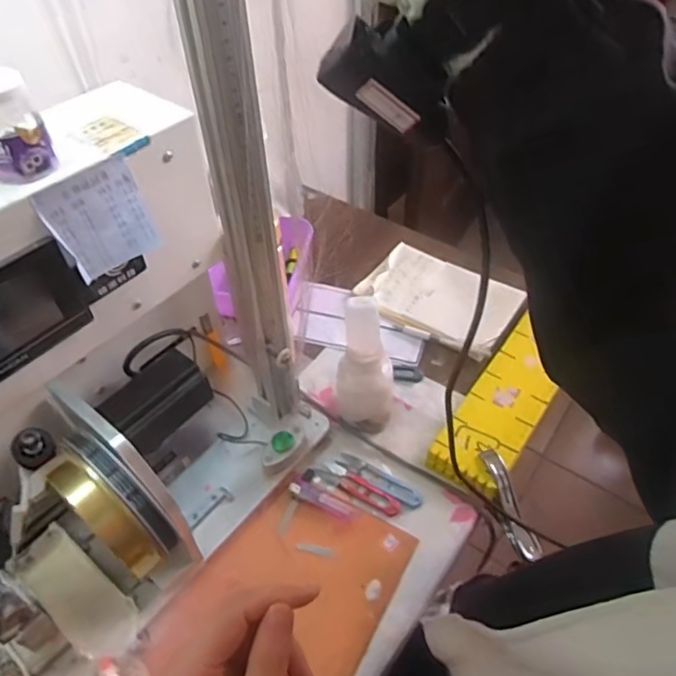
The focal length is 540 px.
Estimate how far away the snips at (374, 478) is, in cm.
59.1
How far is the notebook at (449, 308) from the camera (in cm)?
76.7
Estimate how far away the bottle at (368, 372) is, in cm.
58.3
